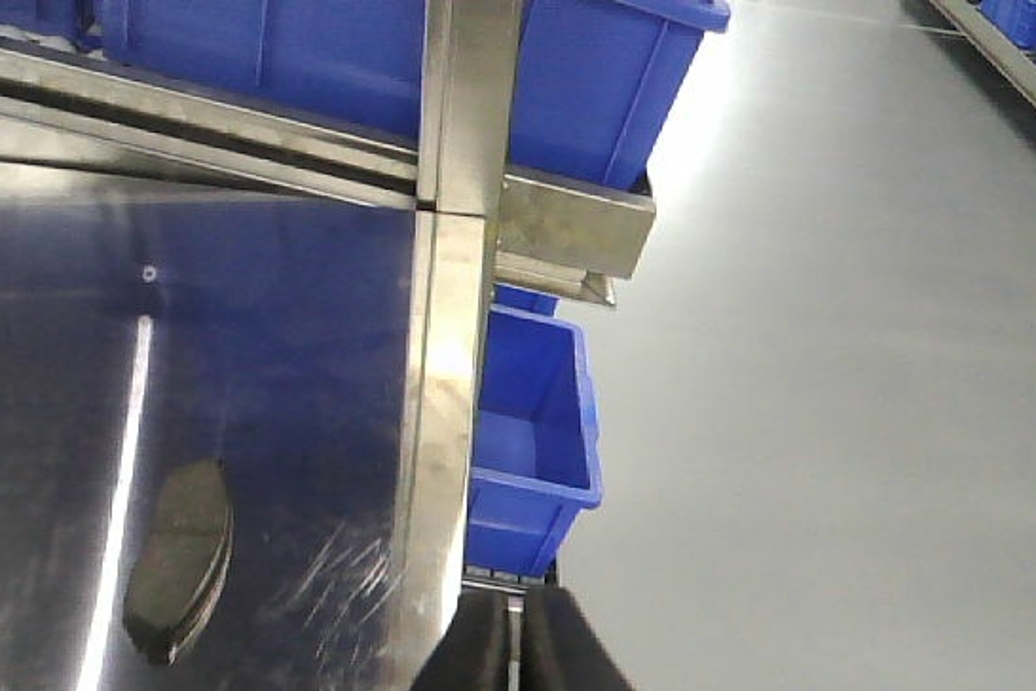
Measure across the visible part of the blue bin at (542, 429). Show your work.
True size ≈ 36.4 cm
Endpoints: (525, 573), (555, 320)
Size in pixels = √((555 − 525)² + (573 − 320)²) = 255 px
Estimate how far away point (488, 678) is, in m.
0.093
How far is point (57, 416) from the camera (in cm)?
49.3
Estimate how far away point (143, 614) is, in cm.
39.4
